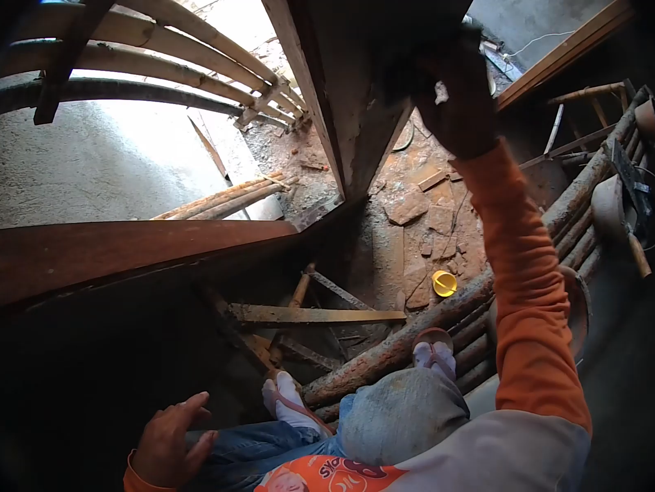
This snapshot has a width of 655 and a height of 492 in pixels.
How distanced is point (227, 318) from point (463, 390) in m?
0.626

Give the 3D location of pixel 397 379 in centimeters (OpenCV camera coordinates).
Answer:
(6.9, 13.1, 21.7)

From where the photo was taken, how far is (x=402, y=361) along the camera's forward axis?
488 millimetres

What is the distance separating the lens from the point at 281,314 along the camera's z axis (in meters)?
0.721

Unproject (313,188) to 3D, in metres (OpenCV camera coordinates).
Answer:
(-0.114, -0.463, 2.013)

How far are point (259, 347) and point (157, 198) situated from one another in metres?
0.891

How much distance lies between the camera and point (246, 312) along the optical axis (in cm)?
62.3

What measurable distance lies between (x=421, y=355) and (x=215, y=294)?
1.760ft

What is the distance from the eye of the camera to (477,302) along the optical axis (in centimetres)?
45.9

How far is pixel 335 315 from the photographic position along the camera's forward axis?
37.07 inches

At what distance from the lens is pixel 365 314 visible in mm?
1133

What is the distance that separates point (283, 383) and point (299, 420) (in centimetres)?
9.5

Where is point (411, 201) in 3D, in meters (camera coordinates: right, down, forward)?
(0.669, -0.354, 1.912)

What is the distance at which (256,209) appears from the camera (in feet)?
6.731

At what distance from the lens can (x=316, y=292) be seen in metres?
1.556

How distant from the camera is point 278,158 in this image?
6.707 feet

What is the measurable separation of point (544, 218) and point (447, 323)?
36.6 centimetres
